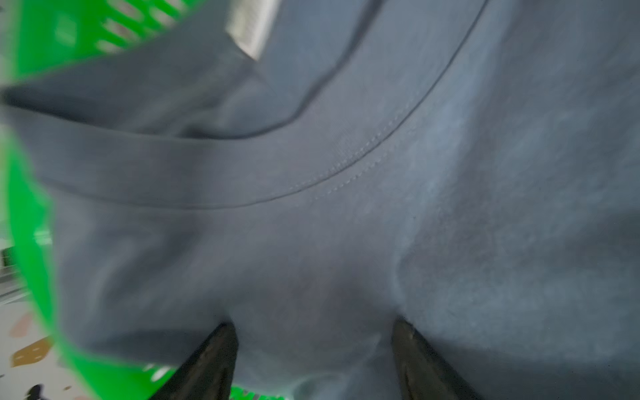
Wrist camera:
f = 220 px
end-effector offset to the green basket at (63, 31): left: 3.2 in, up: 4.0 in and forward: 1.0 in
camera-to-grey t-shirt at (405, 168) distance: 3.3 in
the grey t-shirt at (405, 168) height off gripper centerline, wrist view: up: 2.4 in
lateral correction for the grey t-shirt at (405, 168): right
